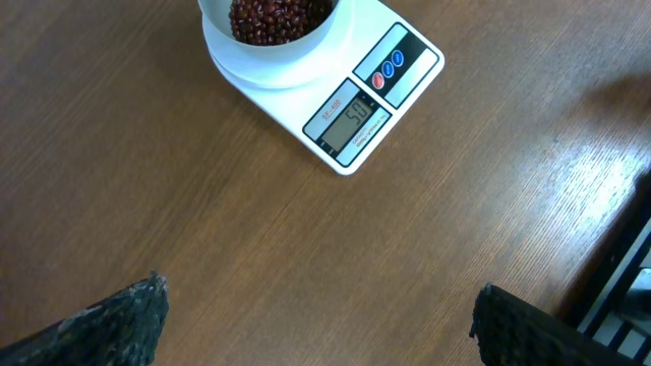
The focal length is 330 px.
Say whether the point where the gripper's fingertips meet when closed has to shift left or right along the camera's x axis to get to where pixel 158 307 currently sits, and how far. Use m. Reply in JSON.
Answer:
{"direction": "left", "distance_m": 0.046}

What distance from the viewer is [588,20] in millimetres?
328

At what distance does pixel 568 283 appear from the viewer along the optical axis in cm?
29.5

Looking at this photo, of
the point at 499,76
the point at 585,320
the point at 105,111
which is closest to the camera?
the point at 585,320

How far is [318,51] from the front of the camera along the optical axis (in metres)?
0.297

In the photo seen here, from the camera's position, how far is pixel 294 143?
32.8cm

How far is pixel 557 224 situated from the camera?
30.2cm

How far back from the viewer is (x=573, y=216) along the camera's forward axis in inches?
11.91

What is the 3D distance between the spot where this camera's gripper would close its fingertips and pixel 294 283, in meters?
0.223

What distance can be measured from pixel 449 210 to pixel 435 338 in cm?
11.5

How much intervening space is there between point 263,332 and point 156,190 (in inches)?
6.90

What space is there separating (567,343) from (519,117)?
30.5 cm

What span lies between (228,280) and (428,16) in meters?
0.331

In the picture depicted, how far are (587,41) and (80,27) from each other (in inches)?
21.08

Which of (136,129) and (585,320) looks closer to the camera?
(585,320)

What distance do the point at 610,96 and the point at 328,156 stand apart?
0.280 metres

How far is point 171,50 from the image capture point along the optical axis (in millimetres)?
353

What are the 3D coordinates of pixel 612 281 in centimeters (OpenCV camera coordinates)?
(24.7, 8.4, 28.2)

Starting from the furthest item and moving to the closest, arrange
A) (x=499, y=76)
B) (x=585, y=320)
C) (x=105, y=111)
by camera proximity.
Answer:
(x=105, y=111) → (x=499, y=76) → (x=585, y=320)

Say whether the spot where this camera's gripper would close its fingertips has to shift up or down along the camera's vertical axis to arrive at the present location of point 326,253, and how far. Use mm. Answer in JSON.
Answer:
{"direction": "down", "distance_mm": 32}

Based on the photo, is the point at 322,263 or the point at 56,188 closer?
the point at 322,263

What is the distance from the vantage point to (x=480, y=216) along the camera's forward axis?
0.307 metres

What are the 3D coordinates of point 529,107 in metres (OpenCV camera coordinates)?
(0.198, -0.075, 0.319)

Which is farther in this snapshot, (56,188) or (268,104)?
(56,188)

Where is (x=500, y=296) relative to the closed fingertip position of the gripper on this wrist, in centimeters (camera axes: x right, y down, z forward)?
(4.7, -0.4, -0.8)

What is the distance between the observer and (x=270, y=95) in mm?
310

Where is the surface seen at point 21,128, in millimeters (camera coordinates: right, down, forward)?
(-326, -59, 350)
